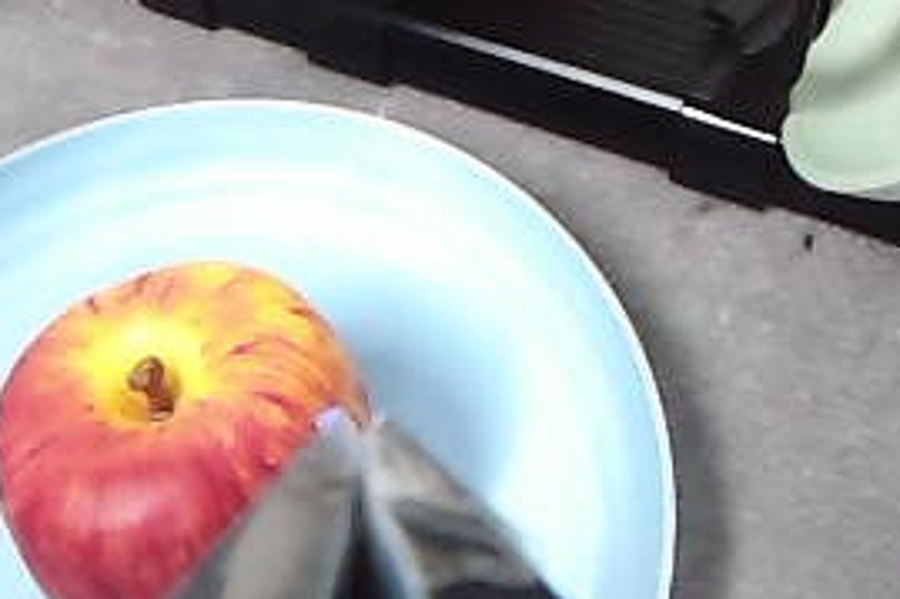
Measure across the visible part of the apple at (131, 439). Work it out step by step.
Physical size ≈ 6.4 cm
Endpoints: (18, 543), (293, 293)
Size in the image = √((293 − 18)² + (543 − 293)²) = 372 px
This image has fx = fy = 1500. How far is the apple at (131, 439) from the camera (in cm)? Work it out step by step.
Depth = focal length × physical size ÷ size in the image = 1500 × 6.4 ÷ 372 = 25.8 cm
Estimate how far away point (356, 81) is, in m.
0.39
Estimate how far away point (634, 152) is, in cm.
36.2
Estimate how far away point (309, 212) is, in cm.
35.7
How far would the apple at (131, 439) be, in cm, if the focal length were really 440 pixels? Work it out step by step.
Depth = focal length × physical size ÷ size in the image = 440 × 6.4 ÷ 372 = 7.6 cm
